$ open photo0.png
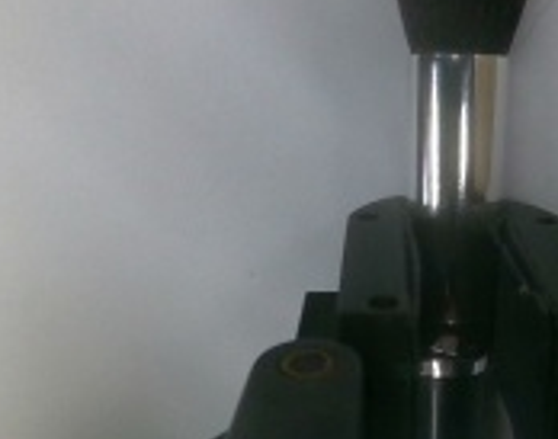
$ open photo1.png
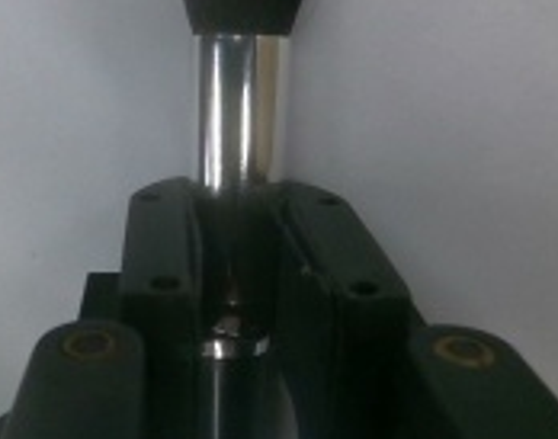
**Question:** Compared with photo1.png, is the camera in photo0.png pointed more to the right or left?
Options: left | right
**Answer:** left

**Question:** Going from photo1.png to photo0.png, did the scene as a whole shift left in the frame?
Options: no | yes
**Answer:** no

